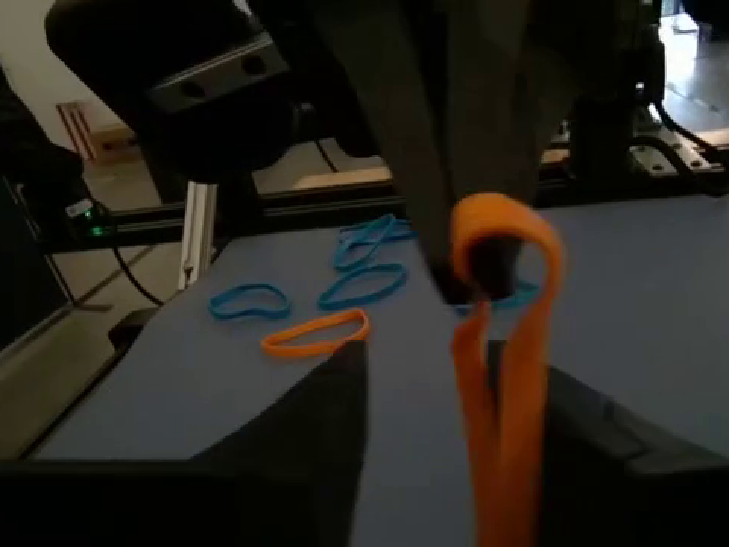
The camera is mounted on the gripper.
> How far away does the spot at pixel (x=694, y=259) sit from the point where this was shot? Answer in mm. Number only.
326
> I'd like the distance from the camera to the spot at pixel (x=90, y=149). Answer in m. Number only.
4.664
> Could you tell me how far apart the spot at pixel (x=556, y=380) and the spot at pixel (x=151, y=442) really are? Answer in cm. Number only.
25.7
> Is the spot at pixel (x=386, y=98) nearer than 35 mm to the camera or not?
Nope
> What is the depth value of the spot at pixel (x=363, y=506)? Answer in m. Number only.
0.214
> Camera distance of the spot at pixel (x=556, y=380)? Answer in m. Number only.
0.083
